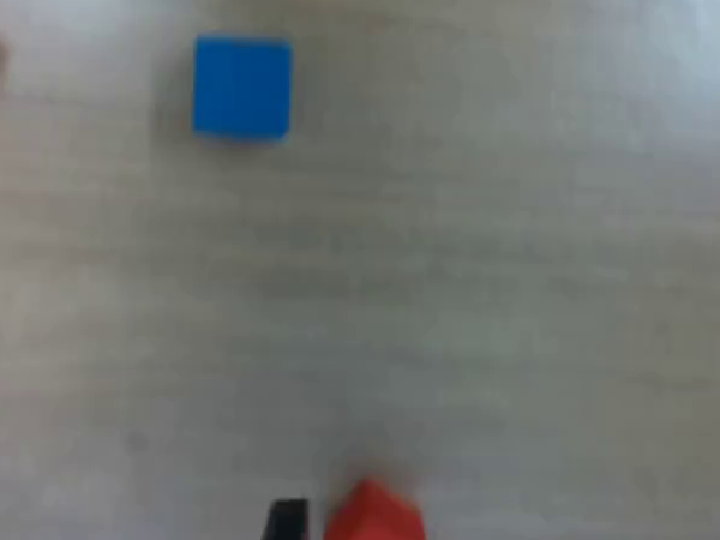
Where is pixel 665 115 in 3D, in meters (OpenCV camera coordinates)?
(0.098, -0.050, 0.238)

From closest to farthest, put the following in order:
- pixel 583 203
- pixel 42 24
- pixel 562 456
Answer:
pixel 42 24 < pixel 583 203 < pixel 562 456

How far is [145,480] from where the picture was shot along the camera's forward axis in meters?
0.256

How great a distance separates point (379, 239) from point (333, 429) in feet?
0.226

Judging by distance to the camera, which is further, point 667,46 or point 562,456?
point 562,456

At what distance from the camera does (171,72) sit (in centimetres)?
22.6

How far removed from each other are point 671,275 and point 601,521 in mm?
94

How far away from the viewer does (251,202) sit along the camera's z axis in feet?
0.776

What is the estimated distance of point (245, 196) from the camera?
236mm

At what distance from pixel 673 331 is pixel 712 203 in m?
0.045

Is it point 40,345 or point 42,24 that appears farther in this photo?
point 40,345

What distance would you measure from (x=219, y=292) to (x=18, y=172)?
0.071m

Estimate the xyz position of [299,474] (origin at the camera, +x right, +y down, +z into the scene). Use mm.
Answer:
(-21, 72, 259)

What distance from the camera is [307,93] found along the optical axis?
0.230 m

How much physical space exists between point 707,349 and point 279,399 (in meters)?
0.150

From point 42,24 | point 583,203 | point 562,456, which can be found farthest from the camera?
point 562,456

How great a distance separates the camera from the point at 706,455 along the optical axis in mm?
266

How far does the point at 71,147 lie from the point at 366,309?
0.106m

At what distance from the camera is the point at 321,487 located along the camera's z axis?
0.261 m

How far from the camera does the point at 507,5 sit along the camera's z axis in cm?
22.7

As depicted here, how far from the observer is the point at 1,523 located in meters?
0.257

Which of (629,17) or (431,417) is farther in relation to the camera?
(431,417)

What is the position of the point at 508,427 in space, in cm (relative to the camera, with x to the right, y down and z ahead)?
(5.2, 5.6, 26.0)
